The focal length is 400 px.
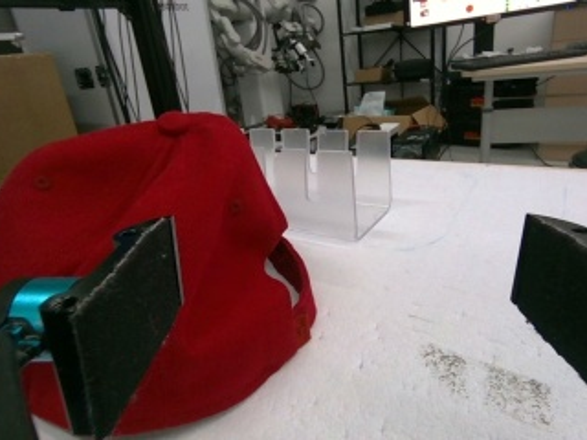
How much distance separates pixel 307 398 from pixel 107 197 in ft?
0.414

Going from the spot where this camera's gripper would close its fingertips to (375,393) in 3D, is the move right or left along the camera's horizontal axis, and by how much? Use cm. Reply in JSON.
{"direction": "right", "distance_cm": 2.3}

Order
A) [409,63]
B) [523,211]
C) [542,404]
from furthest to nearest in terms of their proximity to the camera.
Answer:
[409,63]
[523,211]
[542,404]

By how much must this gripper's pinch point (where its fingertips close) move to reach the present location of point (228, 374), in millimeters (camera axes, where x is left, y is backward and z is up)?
(39, -56, -57)

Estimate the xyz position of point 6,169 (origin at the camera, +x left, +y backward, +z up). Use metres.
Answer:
(1.231, -1.726, 0.217)

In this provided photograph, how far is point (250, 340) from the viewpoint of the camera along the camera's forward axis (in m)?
0.174

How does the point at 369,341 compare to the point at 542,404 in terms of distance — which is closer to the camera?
the point at 542,404

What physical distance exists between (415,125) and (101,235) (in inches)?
93.15

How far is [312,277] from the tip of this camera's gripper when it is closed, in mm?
149

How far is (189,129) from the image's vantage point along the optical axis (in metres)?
0.189

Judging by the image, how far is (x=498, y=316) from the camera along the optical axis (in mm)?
203

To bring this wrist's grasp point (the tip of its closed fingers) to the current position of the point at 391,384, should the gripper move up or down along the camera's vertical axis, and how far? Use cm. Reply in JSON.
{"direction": "down", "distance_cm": 6.3}

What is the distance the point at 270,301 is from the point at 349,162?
125mm

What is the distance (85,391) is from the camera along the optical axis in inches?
2.52

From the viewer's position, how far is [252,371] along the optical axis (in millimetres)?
176

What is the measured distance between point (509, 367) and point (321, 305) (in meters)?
0.099

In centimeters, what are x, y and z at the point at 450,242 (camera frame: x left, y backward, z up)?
(-11.1, -27.9, -1.6)

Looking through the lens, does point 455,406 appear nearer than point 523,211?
Yes

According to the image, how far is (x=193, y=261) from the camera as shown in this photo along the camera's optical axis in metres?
0.174

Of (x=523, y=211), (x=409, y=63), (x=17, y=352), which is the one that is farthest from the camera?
(x=409, y=63)

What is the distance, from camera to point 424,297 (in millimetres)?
224

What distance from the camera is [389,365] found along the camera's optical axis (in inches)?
7.16

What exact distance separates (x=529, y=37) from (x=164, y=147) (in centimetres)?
281.3

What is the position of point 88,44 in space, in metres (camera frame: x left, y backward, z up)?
(1.056, -2.072, 0.906)

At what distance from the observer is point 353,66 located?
3352 millimetres

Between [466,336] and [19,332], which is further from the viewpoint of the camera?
[466,336]

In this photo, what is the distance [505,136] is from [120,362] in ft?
6.376
